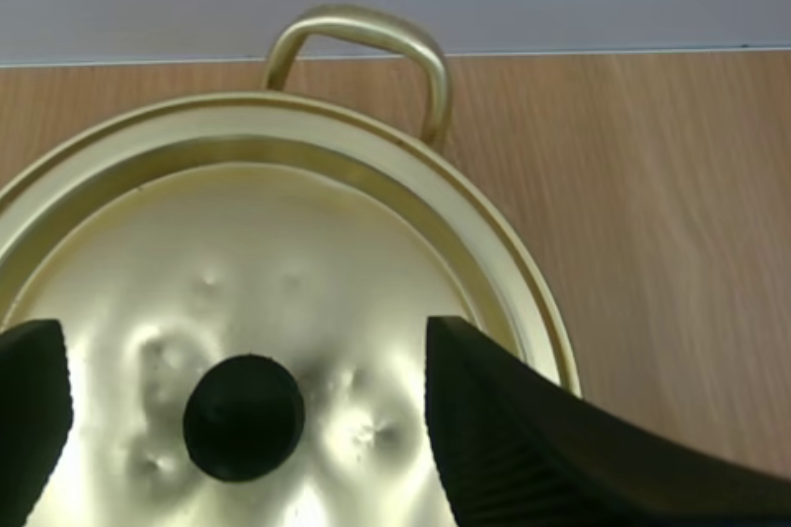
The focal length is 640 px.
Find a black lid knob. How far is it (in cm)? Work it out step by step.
Location: (246, 416)
Opposite edges: (243, 355), (243, 481)
Span in the image = 481 − 355 = 126 px
Real span ≈ 2.9 cm
Depth = focal length × real span / span in the image = 640 × 2.9 / 126 = 14.7 cm
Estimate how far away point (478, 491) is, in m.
0.089
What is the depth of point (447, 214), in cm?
17.3
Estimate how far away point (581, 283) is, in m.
0.243
